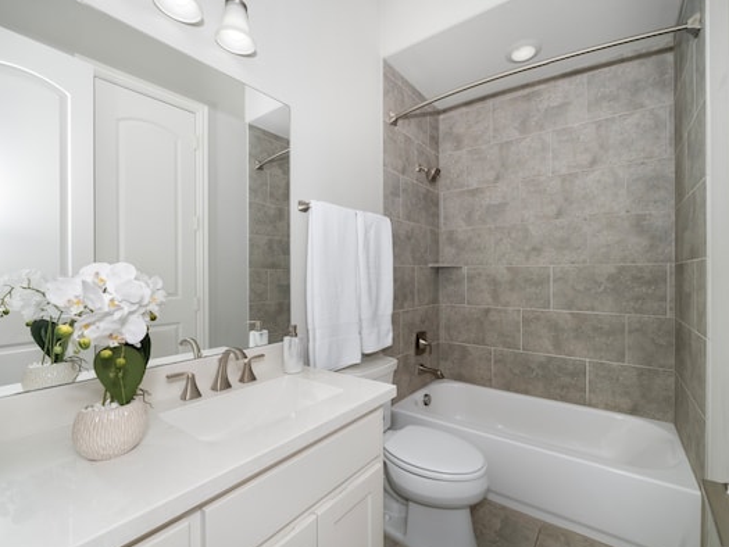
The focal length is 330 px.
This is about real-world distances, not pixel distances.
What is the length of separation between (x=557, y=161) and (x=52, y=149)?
227 centimetres

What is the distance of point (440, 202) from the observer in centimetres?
243

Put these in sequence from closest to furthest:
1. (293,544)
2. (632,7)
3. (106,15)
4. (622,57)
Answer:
(293,544), (106,15), (632,7), (622,57)

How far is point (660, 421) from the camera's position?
1663 millimetres

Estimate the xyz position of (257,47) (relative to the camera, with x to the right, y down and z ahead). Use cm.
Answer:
(-41, -88, 131)

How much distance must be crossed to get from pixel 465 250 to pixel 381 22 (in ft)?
4.91

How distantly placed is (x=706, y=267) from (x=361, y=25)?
75.3 inches

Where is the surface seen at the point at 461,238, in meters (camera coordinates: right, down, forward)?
(0.72, -0.26, 2.32)

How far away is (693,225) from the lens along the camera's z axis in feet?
3.89

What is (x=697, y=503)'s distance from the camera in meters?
1.12

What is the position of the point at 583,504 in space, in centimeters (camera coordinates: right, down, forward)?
(96, 101, 135)

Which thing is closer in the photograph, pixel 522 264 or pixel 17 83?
pixel 17 83

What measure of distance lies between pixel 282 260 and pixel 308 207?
0.26m

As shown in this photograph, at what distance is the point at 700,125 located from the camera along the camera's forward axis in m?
1.08

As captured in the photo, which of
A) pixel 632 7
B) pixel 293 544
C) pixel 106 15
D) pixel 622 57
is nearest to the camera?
pixel 293 544

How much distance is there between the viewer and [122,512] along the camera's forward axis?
53cm

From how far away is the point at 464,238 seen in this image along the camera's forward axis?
2311 millimetres

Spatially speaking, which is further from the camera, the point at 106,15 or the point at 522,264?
the point at 522,264

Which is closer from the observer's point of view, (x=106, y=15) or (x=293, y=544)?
(x=293, y=544)

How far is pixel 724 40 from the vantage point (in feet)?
2.98

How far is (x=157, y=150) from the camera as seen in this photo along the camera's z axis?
1035mm

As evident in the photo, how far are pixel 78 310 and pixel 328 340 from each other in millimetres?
901

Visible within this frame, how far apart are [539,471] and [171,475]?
1.54 meters
